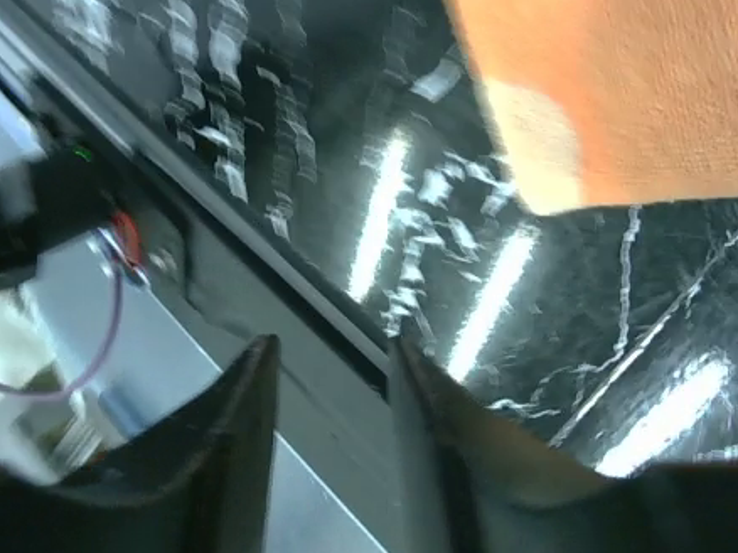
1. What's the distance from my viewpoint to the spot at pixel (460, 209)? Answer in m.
Somewhere near 0.238 m.
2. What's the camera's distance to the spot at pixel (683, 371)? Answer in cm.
It's 20.4 cm away.
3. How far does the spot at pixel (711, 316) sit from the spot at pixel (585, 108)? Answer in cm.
Close to 7.0 cm.
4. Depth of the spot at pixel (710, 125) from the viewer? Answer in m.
0.151 m or so.
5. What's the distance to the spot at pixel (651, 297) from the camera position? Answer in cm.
The depth is 20.0 cm.
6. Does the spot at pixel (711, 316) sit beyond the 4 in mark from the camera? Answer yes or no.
Yes.
